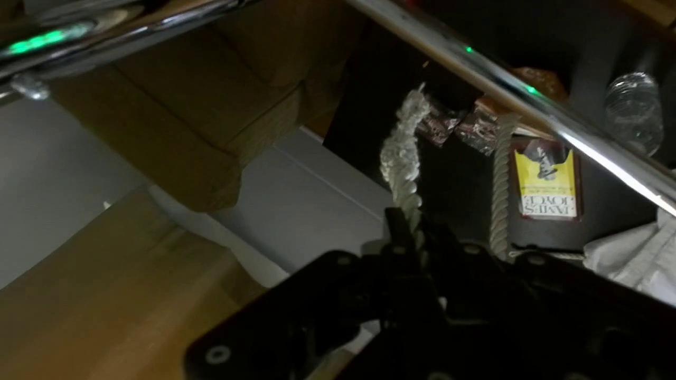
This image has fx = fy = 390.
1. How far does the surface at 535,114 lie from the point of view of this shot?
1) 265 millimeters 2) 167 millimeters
1)
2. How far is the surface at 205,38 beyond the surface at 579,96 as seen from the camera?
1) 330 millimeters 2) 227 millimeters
1)
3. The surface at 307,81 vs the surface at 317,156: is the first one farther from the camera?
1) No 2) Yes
1)
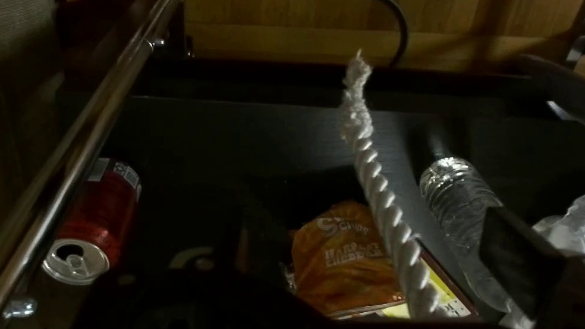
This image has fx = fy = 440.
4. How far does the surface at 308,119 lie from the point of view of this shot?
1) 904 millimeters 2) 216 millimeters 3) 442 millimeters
3)
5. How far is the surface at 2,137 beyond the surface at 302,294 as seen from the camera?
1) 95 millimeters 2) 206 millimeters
1)
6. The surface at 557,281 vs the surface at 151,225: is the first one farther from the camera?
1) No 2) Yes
1)
